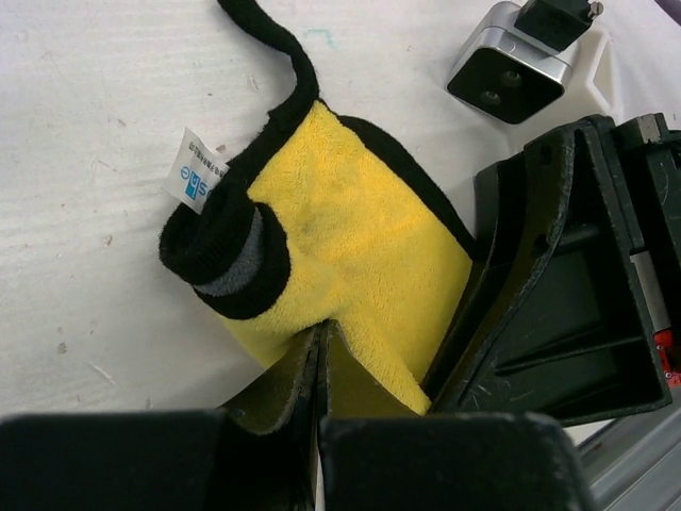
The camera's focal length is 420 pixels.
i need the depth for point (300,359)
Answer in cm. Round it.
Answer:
11 cm
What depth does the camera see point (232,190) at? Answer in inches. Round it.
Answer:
5 in
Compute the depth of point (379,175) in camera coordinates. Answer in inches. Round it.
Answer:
6 in
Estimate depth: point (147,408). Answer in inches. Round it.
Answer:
5 in
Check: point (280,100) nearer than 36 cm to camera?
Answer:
Yes
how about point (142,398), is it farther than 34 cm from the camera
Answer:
No
